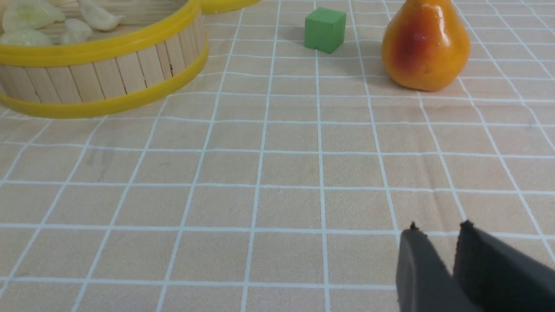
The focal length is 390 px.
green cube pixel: (325,29)
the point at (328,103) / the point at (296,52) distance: 10.3 centimetres.
